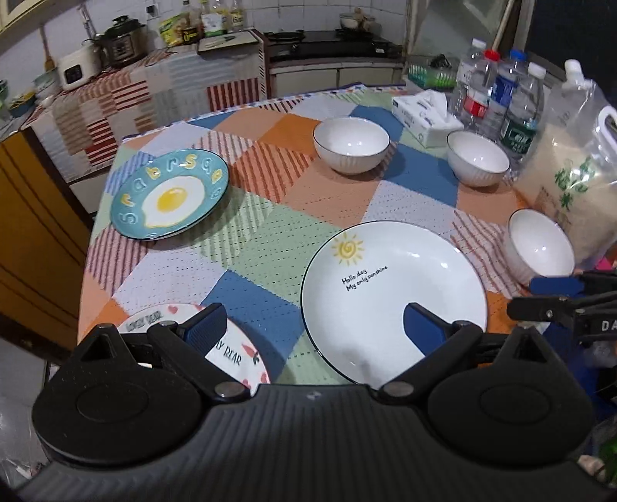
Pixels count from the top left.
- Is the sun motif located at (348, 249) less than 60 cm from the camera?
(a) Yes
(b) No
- a
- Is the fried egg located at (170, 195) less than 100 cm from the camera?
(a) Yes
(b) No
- a
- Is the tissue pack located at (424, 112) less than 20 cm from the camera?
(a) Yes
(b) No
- b
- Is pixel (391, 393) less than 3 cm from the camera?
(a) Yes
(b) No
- b
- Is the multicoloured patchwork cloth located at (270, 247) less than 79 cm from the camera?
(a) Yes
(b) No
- a
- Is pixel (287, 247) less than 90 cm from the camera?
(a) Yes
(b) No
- a
